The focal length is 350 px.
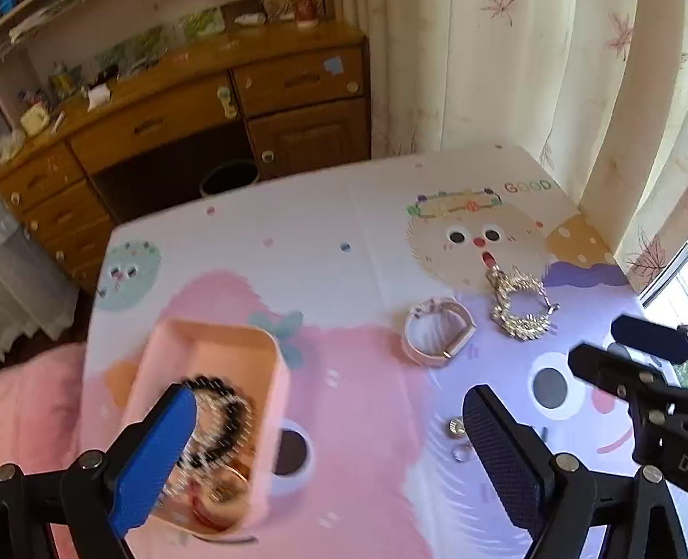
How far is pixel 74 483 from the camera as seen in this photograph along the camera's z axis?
0.167ft

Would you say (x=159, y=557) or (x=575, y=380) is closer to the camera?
(x=159, y=557)

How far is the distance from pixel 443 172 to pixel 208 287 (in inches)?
13.44

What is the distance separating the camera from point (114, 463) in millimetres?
62

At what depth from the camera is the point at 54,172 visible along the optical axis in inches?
27.75

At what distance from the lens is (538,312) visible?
0.316 metres

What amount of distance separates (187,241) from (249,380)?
0.216 metres

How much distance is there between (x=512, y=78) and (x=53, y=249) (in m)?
1.368

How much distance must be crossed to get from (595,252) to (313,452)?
0.402 meters

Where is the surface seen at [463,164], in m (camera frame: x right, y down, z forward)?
(0.174, -0.167, 0.462)

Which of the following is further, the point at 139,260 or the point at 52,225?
the point at 52,225

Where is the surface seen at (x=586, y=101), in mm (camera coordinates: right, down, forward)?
(297, -219, 302)

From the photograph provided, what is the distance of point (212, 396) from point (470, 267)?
0.291 meters

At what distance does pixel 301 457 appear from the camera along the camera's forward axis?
25.6 cm

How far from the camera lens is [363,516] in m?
0.225

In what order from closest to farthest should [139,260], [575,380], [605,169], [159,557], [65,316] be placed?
[159,557], [575,380], [605,169], [139,260], [65,316]

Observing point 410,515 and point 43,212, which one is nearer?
point 410,515

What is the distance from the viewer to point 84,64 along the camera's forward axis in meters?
0.854

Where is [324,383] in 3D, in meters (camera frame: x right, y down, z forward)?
(-0.017, 0.091, 0.294)

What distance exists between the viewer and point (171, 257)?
0.398m

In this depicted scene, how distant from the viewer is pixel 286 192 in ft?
1.467

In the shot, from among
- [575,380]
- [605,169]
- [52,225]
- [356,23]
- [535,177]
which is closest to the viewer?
[575,380]

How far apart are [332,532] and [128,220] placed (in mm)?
1123
